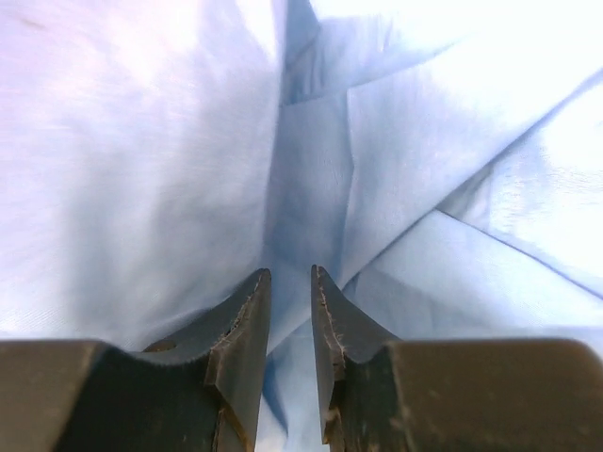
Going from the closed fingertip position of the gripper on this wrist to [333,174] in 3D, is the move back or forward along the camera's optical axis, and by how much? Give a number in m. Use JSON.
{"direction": "forward", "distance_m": 0.025}

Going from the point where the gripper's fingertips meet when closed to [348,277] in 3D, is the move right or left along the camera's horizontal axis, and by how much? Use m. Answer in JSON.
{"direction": "right", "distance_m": 0.026}

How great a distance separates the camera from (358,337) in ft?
0.261

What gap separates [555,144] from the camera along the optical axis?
0.426 ft

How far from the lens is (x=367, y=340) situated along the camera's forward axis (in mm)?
77

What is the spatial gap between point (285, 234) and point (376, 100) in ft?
0.239

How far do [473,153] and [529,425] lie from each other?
130 millimetres

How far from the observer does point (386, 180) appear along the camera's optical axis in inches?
6.34

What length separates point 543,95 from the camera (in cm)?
13.0

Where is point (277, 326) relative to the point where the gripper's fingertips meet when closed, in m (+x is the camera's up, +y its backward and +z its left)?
(-0.025, -0.021, 0.007)

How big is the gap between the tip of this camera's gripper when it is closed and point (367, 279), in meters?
0.041

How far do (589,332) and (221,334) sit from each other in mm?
123

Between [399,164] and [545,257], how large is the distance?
0.213 ft

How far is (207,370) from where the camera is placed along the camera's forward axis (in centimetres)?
6.0

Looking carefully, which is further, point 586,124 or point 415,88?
point 415,88

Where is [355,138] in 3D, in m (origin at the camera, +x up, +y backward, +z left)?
(0.041, -0.168, -0.024)

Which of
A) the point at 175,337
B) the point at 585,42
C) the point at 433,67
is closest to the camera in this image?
the point at 175,337

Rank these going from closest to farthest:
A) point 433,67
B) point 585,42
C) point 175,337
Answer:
point 175,337
point 585,42
point 433,67

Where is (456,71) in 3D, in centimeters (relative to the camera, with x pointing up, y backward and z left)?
(6.2, -14.5, -6.0)

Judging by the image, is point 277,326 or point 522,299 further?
point 277,326

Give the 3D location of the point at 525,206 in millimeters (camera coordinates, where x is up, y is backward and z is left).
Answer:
(8, -136, -82)

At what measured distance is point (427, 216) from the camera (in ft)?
0.510

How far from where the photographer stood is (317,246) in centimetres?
17.7

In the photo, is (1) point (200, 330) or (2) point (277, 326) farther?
(2) point (277, 326)

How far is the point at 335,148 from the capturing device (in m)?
0.173

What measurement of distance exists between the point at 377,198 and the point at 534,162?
0.198ft

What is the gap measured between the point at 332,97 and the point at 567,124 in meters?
0.094
